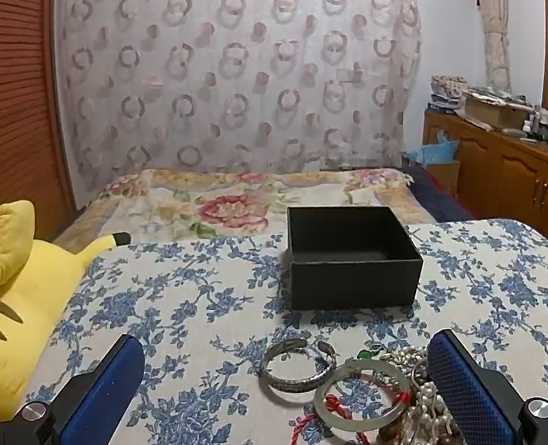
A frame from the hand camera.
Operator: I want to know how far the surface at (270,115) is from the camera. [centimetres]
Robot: It's 213.6 centimetres away.
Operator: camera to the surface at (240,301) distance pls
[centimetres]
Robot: I'd say 35.8 centimetres.
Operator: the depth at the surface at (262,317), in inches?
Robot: 13.2 inches, roughly.
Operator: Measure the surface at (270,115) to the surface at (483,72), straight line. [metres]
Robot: Approximately 1.503 metres.
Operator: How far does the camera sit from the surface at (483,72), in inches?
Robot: The surface at (483,72) sits about 77.3 inches away.
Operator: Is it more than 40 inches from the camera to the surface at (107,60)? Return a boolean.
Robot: true
